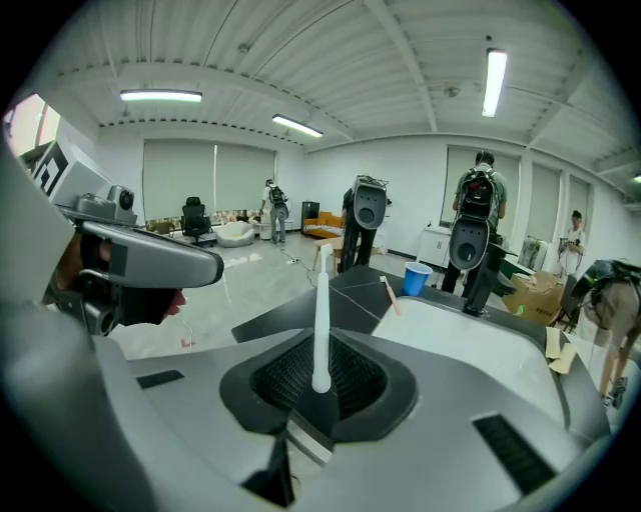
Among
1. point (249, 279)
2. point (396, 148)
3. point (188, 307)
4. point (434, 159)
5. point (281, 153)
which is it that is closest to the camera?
point (188, 307)

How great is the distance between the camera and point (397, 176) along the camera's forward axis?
2.976m

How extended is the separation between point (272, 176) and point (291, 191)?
753mm

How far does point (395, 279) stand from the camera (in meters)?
0.466

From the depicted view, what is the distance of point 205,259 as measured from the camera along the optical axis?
92 mm

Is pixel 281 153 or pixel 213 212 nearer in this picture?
pixel 213 212

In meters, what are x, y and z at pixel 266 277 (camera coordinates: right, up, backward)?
(-0.742, -0.312, -2.000)

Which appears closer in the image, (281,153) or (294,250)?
(294,250)

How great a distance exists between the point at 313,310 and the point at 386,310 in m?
0.163

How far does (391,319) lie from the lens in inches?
11.33

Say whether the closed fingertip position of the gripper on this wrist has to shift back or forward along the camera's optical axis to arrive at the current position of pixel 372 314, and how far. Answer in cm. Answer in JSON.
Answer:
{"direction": "forward", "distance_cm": 19.7}

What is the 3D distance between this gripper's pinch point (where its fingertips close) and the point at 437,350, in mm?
264

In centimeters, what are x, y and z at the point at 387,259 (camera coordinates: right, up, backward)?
(136.3, -9.7, -298.2)

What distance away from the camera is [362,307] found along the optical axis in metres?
0.325

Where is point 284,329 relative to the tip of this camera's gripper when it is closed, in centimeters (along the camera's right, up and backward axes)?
(-5.7, -8.0, -14.4)

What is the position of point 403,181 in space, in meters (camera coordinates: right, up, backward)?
(1.811, 1.624, -2.920)

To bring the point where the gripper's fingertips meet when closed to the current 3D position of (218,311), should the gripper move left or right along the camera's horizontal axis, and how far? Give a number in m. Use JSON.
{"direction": "left", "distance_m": 0.985}

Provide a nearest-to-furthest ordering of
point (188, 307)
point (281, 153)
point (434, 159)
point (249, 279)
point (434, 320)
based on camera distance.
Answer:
point (434, 320), point (188, 307), point (249, 279), point (434, 159), point (281, 153)

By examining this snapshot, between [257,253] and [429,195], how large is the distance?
12.184ft

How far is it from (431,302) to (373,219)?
113.9 cm

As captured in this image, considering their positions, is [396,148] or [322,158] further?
[322,158]

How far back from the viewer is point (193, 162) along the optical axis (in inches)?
103.07

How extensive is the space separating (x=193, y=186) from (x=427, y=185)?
525.7 centimetres

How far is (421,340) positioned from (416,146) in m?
3.896

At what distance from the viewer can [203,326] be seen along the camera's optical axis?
1.045 metres

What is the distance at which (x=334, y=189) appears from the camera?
408.6 cm

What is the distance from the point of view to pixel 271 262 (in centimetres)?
249.1
